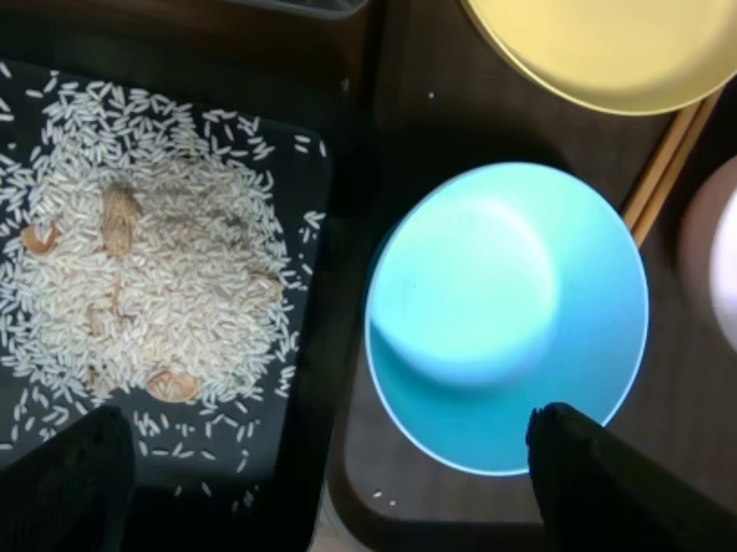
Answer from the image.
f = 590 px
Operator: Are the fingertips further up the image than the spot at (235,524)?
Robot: yes
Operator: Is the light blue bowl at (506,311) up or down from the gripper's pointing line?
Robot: down
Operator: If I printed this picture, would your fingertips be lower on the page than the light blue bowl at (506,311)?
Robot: yes
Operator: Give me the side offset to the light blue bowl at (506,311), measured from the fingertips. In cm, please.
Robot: right: 8.2
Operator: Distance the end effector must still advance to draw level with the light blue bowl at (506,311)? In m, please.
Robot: 0.152
